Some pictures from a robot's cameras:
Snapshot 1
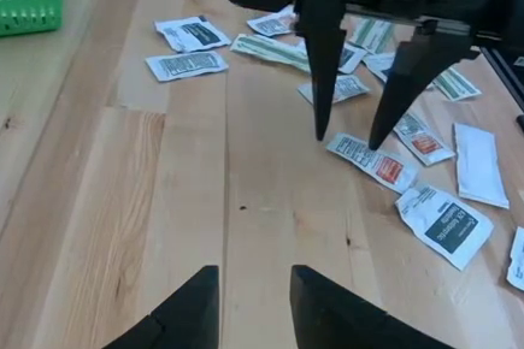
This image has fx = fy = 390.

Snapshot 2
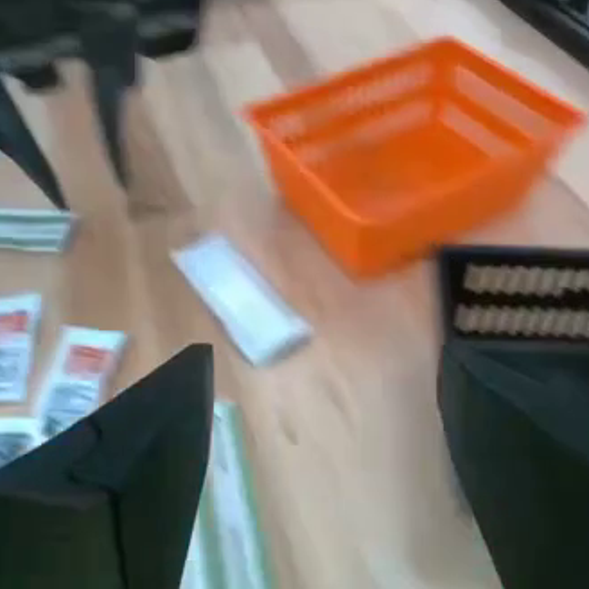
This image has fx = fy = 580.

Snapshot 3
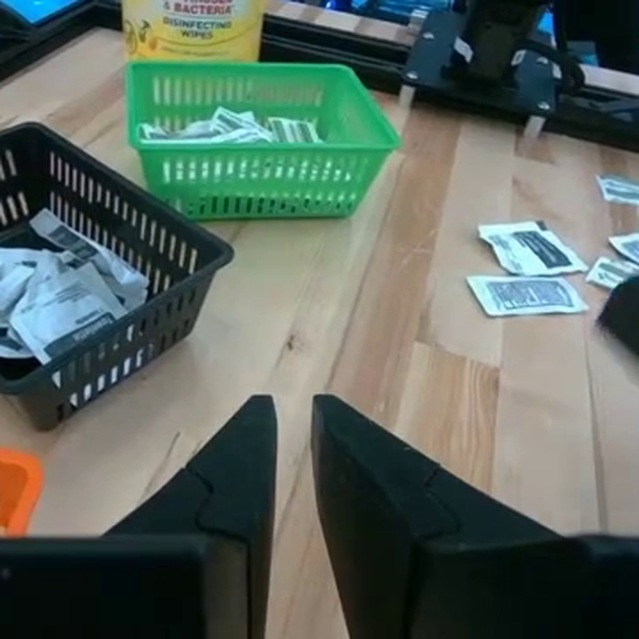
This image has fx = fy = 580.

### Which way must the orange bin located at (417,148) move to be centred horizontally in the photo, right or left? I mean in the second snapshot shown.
left

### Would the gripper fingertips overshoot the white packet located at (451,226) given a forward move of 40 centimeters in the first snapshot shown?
Yes

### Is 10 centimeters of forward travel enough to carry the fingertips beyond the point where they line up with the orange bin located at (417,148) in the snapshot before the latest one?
No

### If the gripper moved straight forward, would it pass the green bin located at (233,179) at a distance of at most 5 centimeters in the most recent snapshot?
Yes

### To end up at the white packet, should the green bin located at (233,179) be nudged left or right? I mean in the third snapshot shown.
right

